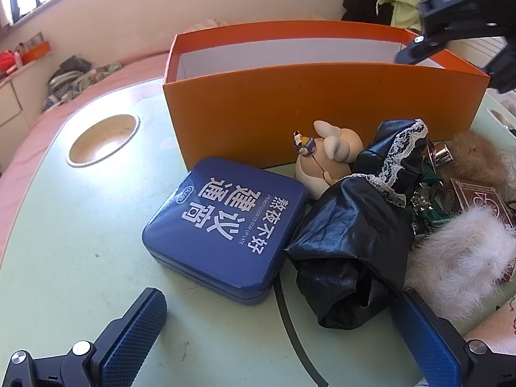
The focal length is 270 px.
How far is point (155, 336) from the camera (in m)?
0.09
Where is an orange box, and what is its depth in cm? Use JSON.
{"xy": [242, 86], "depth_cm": 11.7}
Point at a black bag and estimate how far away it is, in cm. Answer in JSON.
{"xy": [348, 250], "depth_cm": 7.9}
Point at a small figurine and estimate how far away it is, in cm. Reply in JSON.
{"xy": [324, 160], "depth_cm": 12.0}
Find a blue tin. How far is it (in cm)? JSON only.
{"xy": [225, 227], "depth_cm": 10.8}
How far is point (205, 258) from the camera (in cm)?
9.9
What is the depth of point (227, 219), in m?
0.11
